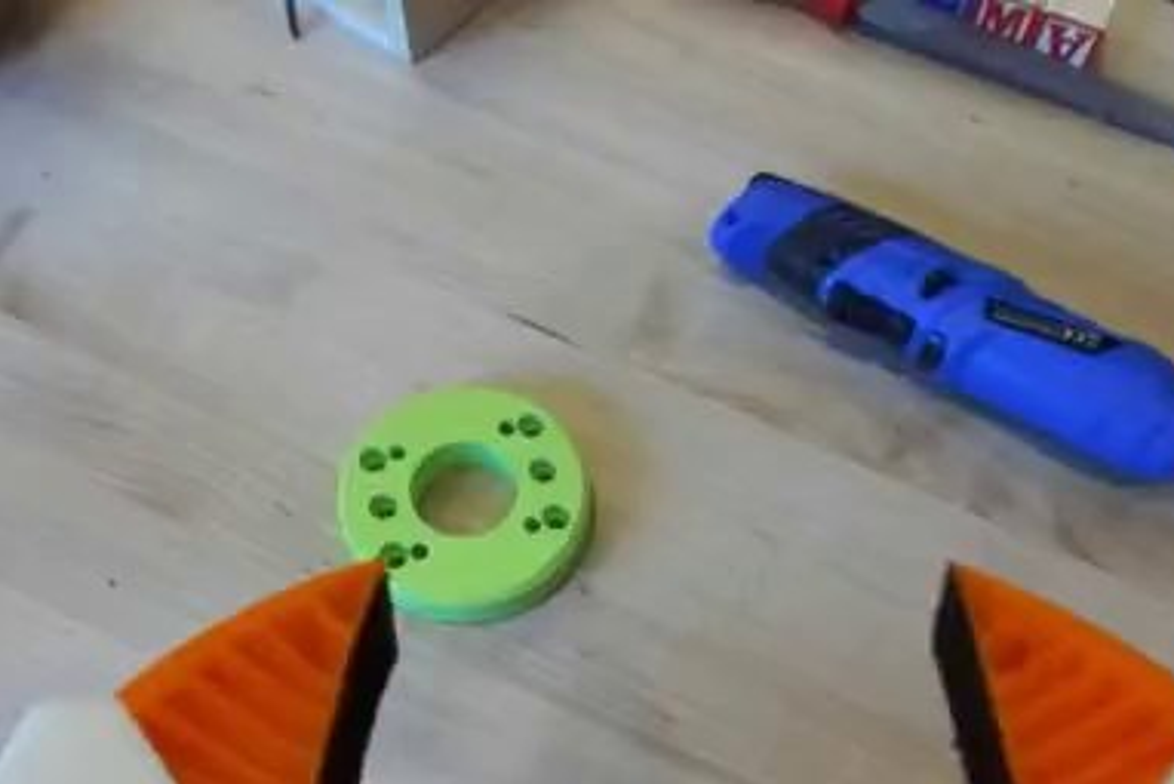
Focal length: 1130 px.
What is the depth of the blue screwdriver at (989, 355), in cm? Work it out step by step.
True size ≈ 4.7 cm
Edge pixels: (966, 402), (1024, 286)
Apparent size = √((1024 - 966)² + (402 - 286)²) = 130 px
Depth = focal length × true size / apparent size = 1130 × 4.7 / 130 = 40.9 cm
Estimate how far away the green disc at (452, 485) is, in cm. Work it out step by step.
True size ≈ 9.0 cm
Edge pixels: (389, 413), (549, 596)
Apparent size = √((549 - 389)² + (596 - 413)²) = 243 px
Depth = focal length × true size / apparent size = 1130 × 9.0 / 243 = 41.9 cm
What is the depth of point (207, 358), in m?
0.436
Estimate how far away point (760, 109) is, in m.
0.506
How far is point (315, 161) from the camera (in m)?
0.479
